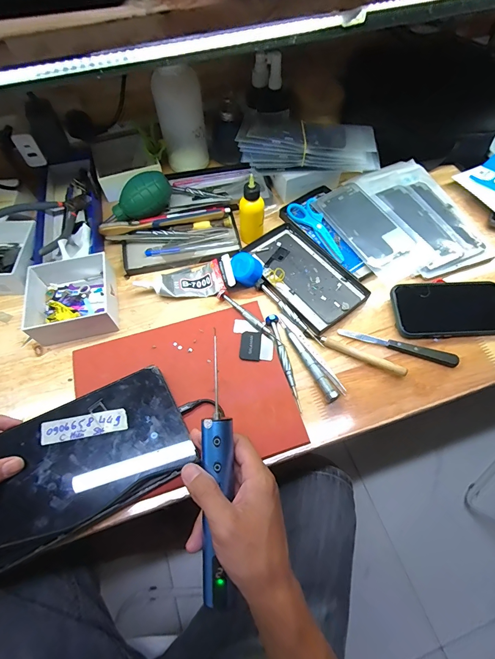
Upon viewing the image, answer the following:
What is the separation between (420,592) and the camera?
890 mm

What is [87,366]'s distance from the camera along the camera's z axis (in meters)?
0.41

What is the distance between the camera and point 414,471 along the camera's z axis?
39.86 inches

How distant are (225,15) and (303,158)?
0.28 m

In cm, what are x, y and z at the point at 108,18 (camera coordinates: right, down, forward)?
(-9.1, -20.5, 21.9)

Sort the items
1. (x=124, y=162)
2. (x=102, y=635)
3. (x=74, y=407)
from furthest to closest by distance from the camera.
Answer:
(x=124, y=162) → (x=102, y=635) → (x=74, y=407)

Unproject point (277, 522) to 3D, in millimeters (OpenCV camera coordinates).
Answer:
(25, 164, 282)

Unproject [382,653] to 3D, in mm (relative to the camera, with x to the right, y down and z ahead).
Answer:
(326, 782, 803)

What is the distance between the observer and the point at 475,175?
1.798ft

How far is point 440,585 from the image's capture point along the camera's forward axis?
0.90 meters

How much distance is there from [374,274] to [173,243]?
0.30 meters

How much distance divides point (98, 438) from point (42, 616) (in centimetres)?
27.7

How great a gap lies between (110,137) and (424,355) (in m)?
0.58

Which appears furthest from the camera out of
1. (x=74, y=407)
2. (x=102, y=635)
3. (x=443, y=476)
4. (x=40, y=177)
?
(x=443, y=476)

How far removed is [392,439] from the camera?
3.338 feet

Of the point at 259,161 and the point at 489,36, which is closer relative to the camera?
the point at 259,161

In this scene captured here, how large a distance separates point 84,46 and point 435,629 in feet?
4.19

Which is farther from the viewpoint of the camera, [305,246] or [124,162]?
[124,162]

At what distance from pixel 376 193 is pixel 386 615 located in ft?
3.27

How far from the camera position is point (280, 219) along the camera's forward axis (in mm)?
552

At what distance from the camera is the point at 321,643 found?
261mm

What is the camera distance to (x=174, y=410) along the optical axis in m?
0.38
